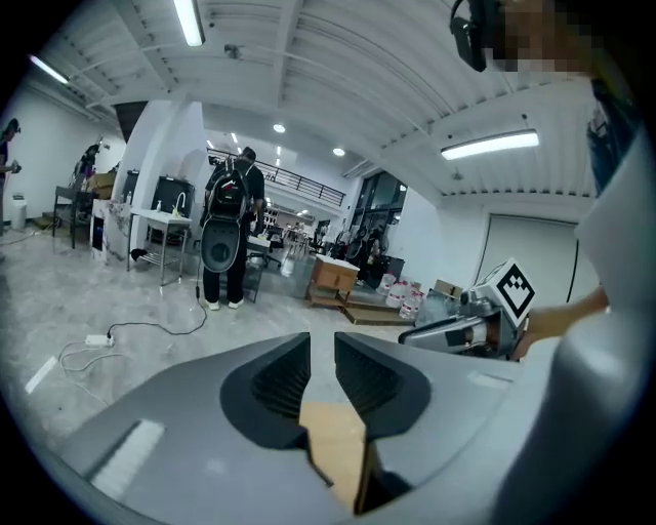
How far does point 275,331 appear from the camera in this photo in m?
1.47

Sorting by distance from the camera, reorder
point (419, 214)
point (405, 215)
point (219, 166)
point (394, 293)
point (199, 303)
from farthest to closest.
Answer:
point (405, 215)
point (419, 214)
point (394, 293)
point (199, 303)
point (219, 166)

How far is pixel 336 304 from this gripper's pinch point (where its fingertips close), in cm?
237.9

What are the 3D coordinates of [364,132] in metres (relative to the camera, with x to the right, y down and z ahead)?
(0.638, -2.052, 2.007)

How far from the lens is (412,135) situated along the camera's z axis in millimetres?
1658

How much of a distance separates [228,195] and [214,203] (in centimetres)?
13.7

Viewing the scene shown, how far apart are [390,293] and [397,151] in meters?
2.57

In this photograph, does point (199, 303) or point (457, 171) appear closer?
point (199, 303)

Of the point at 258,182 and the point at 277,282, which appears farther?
the point at 277,282

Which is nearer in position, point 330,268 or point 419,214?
point 330,268

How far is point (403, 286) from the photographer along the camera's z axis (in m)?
2.83

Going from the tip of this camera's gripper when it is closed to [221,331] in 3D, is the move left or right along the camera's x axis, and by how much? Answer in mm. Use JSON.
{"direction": "left", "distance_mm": 929}

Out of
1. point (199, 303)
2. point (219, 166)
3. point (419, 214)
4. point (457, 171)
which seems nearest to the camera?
point (219, 166)

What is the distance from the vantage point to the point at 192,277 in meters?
1.81

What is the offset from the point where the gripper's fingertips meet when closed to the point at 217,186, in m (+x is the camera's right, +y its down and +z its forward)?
(-0.907, -0.688, 0.968)

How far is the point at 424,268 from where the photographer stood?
3236 mm

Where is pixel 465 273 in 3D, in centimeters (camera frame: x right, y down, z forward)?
(272.3, 23.4, 235.9)

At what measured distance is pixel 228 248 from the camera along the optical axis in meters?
1.21

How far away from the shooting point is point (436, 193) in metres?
2.90

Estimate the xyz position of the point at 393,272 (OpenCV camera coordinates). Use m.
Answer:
(1.580, 0.257, 3.375)

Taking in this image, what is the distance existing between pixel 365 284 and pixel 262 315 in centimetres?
274.9

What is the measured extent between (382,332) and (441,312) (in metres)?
1.13

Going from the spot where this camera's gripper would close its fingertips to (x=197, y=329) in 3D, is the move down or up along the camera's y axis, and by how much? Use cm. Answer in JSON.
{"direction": "down", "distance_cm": 54.0}

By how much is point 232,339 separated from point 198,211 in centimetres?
287.9

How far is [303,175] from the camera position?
4219mm

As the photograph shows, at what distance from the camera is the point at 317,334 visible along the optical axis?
5.427 feet

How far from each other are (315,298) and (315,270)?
1.449 ft
